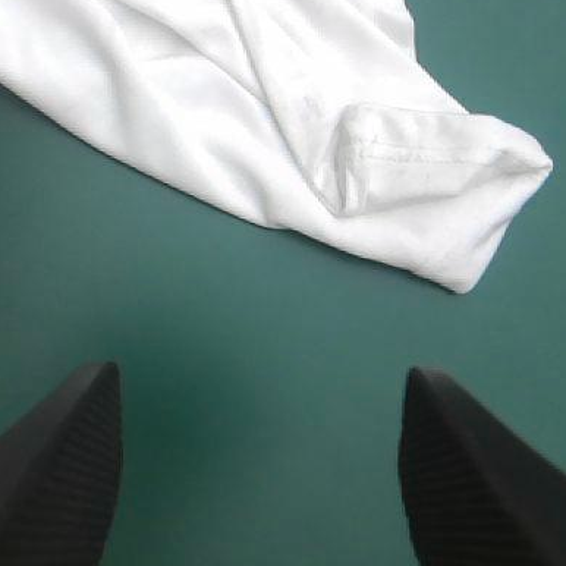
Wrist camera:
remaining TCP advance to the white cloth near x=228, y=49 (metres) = 0.191
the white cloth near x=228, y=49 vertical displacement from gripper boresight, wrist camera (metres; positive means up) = 0.038
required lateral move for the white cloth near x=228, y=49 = left
